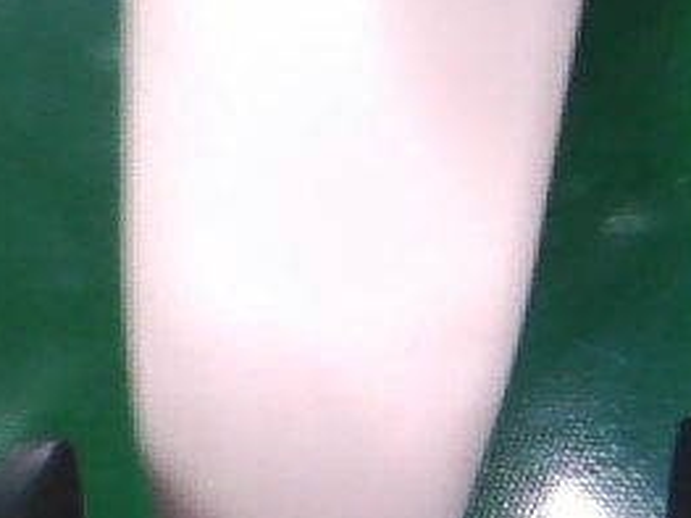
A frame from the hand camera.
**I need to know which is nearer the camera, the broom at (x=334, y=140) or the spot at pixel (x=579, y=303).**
the broom at (x=334, y=140)

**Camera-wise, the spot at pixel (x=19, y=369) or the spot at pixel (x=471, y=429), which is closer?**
the spot at pixel (x=471, y=429)

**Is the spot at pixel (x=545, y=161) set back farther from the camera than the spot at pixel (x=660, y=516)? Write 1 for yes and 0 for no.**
0

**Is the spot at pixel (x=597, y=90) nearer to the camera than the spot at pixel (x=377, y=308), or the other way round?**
the spot at pixel (x=377, y=308)

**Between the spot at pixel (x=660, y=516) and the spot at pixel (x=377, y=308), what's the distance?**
9.3 centimetres

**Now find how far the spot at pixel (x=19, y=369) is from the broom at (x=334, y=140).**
9.5 centimetres

